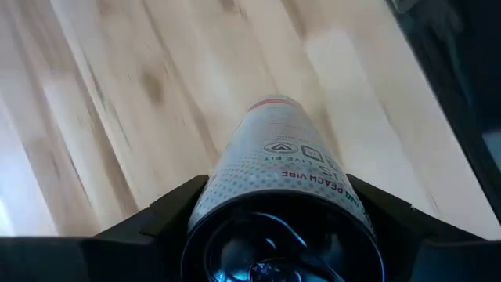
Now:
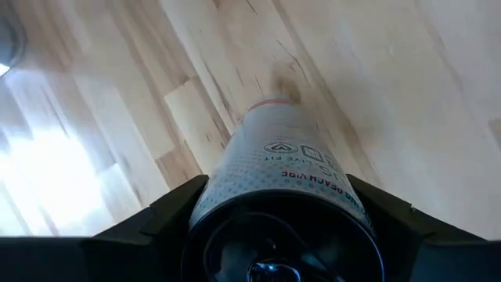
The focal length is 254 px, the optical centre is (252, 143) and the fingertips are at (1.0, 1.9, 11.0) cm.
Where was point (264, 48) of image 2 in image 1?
[135, 48]
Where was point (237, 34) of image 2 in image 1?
[115, 36]
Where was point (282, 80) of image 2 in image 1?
[149, 77]
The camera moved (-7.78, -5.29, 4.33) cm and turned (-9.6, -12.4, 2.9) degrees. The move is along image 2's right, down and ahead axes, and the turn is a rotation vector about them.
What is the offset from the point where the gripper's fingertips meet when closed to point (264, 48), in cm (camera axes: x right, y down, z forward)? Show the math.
Same point in image 1: (135, 48)
Lens distortion: small
With the camera's turn undone = (135, 48) rotated by (9.6, 12.4, -2.9) degrees = (185, 10)
Disparity in x = 185 − 264 = -79 px
Pixels from centre = 185 − 252 = -67 px
Depth = (focal length × move right − pixels from centre × move ahead) ÷ disparity = (254 × (-7.78) − (-67) × 4.33) ÷ (-79) = (-1976.12 − (-290.11)) ÷ (-79) = -1686.01 ÷ (-79) = 21.3 cm
Right of the camera = (x − centre x) × depth ÷ focal length = (264 − 252) × 21.3 ÷ 254 = 1.0 cm
Down from the camera = (y − centre y) × depth ÷ focal length = (48 − 143) × 21.3 ÷ 254 = -8.0 cm
From the fingertips = (right, down, depth) − fingertips = (1.0, -8.0, 21.3) − (1.0, 1.9, 11.0) = (0.0, -9.9, 10.3) cm
Between the fingers? no
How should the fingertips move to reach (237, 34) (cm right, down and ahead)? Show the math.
Same point in image 1: (115, 36)
Lens distortion: small
With the camera's turn undone = (115, 36) rotated by (9.6, 12.4, -2.9) degrees = (165, 0)
Disparity in x = 165 − 237 = -72 px
Pixels from centre = 165 − 252 = -87 px
Depth = (focal length × move right − pixels from centre × move ahead) ÷ disparity = (254 × (-7.78) − (-87) × 4.33) ÷ (-72) = (-1976.12 − (-376.71)) ÷ (-72) = -1599.41 ÷ (-72) = 22.2 cm
Right of the camera = (x − centre x) × depth ÷ focal length = (237 − 252) × 22.2 ÷ 254 = -1.3 cm
Down from the camera = (y − centre y) × depth ÷ focal length = (34 − 143) × 22.2 ÷ 254 = -9.5 cm
From the fingertips = (right, down, depth) − fingertips = (-1.3, -9.5, 22.2) − (1.0, 1.9, 11.0) = (-2.3, -11.4, 11.2) cm
Between the fingers? no
